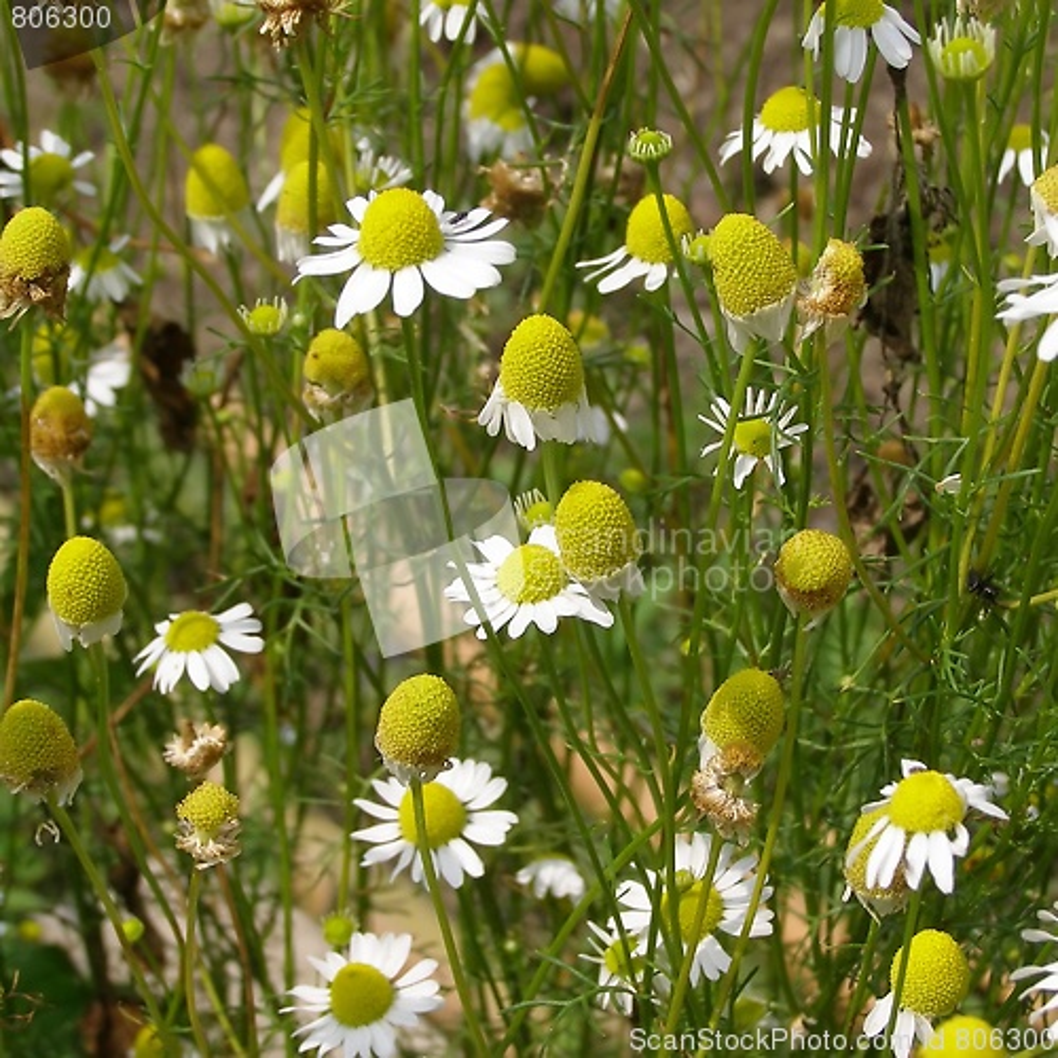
<question>Work out how far the yellow conical flower center seen at x=750, y=265 is from the camera's viewpoint. Answer in inches. Reply in plain English.</question>
<answer>Roughly 8.7 inches.</answer>
<question>The yellow disc floret seen at x=420, y=728 is how far from the camera in inches? Reply in plain English.</question>
<answer>Close to 8.8 inches.</answer>
<question>Depth to the yellow-green bud seen at x=85, y=591, please. Answer in inches. Reply in plain English.</question>
<answer>Its depth is about 9.4 inches.</answer>
<question>Estimate how far from the lens the white daisy-like flower seen at x=409, y=252 is. Answer in inches. Reply in plain English.</question>
<answer>It's about 9.7 inches away.</answer>
<question>Calculate the distance from the yellow conical flower center seen at x=750, y=265 to the yellow disc floret seen at x=420, y=728. Answer in inches. Reply in plain English.</question>
<answer>roughly 2.0 inches</answer>
<question>What's the straight distance from the point at x=754, y=288 over to the yellow-green bud seen at x=85, y=591 in inches? Reply in plain English.</question>
<answer>Approximately 2.8 inches.</answer>
<question>Which one is closer to the lens, the point at x=295, y=566 or the point at x=28, y=276, in this image? Reply in plain English.</question>
<answer>The nearer one is the point at x=28, y=276.</answer>
